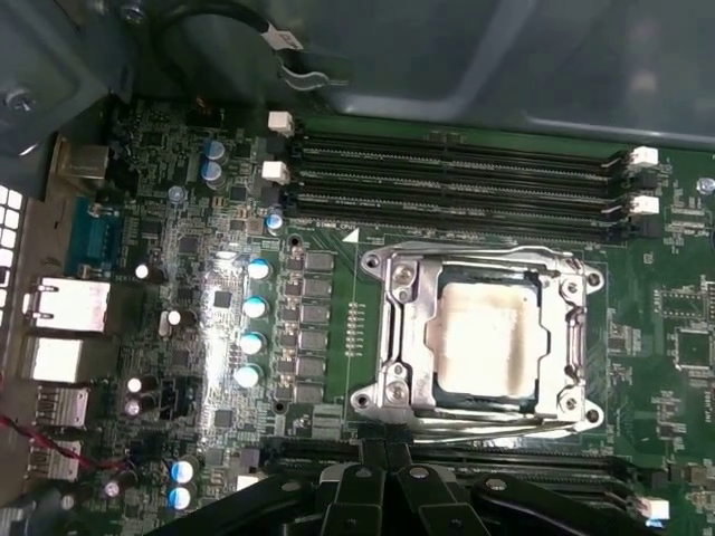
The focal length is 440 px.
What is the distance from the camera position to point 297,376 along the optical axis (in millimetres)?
176

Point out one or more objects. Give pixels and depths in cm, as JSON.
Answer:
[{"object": "motherboard socket", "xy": [398, 335], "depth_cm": 17.7}, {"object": "cpu", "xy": [493, 335], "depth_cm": 17.6}]

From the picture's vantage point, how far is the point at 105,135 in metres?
0.185

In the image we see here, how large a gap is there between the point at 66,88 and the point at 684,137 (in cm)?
23.8

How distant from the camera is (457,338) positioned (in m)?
0.176

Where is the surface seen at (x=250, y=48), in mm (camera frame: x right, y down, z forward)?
(-38, -79, 154)

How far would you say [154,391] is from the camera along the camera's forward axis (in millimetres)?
170

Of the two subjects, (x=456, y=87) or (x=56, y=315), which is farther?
(x=456, y=87)

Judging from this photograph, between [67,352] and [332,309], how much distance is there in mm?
95

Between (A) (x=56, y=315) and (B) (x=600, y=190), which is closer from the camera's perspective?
(A) (x=56, y=315)

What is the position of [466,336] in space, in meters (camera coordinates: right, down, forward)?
(0.043, 0.025, 0.176)

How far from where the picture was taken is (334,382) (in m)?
0.178

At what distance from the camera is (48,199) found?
6.03 inches

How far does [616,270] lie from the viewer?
0.626 ft

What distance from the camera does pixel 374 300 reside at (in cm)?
18.3

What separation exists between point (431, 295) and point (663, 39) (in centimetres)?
11.2

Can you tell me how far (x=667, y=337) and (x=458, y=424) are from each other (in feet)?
0.327
